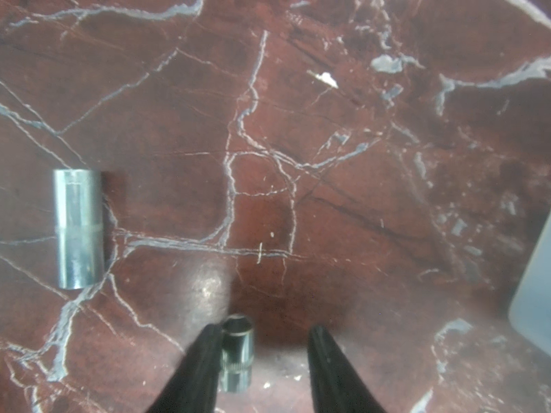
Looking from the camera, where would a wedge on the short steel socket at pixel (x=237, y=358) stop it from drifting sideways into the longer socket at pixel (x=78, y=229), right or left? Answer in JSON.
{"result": "left"}
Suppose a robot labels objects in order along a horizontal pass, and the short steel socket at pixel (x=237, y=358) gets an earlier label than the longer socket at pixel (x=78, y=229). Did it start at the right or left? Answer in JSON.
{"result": "right"}
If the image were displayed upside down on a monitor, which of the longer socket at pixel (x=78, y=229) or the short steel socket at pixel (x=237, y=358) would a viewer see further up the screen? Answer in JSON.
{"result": "the short steel socket"}
